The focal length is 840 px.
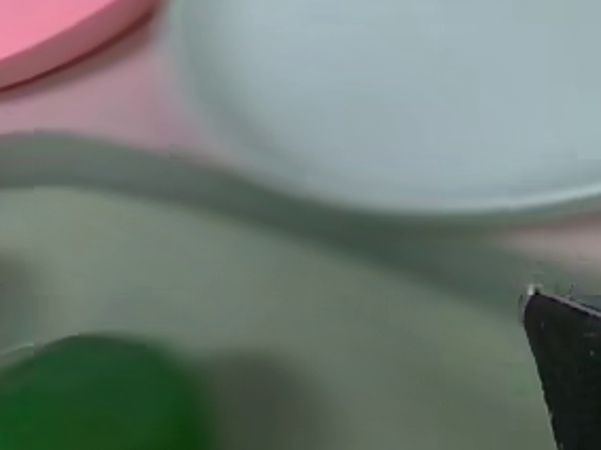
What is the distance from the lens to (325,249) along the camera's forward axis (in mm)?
208

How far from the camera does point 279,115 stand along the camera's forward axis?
0.789 feet

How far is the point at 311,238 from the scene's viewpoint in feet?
0.694

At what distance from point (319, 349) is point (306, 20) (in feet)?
0.381

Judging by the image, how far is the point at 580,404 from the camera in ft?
0.308

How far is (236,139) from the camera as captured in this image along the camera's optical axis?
0.226 m

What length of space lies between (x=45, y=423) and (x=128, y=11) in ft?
0.595

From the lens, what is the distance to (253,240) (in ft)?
0.715

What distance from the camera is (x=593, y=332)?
92mm

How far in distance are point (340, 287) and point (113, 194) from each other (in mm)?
80

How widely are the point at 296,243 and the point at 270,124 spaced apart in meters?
0.042

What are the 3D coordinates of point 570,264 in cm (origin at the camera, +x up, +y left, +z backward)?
(-0.9, -5.6, -18.8)

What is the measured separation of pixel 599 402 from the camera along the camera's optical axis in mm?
90

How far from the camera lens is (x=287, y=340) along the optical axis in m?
0.199

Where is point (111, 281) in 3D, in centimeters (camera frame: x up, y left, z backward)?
(-1.5, 5.1, -22.3)

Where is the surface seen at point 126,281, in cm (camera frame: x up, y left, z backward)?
(-1.5, 4.7, -22.2)
